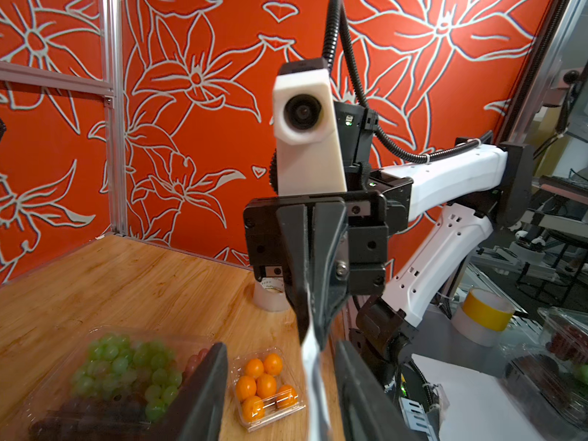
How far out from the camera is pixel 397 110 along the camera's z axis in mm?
629

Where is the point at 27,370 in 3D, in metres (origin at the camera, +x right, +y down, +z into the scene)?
(-0.399, 0.210, 0.350)

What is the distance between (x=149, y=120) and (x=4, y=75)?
1.007 ft

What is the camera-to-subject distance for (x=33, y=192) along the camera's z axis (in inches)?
20.55

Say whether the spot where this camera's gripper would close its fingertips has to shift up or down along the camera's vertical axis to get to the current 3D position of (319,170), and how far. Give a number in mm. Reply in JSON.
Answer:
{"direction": "up", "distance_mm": 81}

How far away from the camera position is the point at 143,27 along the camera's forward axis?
62.7cm

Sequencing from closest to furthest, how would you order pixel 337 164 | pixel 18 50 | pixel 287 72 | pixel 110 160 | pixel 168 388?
pixel 287 72 < pixel 337 164 < pixel 168 388 < pixel 18 50 < pixel 110 160

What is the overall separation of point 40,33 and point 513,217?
3.072ft

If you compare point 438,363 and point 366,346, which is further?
point 438,363

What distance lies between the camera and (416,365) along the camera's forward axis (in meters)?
0.516

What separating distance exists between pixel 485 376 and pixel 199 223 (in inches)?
31.27

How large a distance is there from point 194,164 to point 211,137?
0.309 feet

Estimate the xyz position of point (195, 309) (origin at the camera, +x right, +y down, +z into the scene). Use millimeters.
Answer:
(-215, 181, 530)

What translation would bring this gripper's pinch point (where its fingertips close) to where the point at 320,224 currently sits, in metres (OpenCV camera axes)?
(0.021, -0.046, 0.053)

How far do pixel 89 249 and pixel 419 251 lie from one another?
78.8 cm

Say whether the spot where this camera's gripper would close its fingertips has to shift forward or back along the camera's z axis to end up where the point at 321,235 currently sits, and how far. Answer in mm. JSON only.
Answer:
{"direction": "forward", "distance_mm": 47}

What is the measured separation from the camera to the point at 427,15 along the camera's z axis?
1.856 ft

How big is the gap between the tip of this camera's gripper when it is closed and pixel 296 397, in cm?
35.6

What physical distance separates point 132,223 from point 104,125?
0.299 metres

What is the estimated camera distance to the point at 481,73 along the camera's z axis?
0.591m

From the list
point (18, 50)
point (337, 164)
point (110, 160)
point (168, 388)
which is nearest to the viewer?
point (337, 164)

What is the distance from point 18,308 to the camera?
0.433 m

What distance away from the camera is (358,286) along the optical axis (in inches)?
7.04

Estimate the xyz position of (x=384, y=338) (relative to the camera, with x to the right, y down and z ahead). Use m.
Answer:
(0.143, 0.175, 0.411)

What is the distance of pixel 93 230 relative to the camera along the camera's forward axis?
27.94 inches

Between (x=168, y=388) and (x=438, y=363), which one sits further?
(x=438, y=363)

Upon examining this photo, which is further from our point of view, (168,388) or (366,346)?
(366,346)
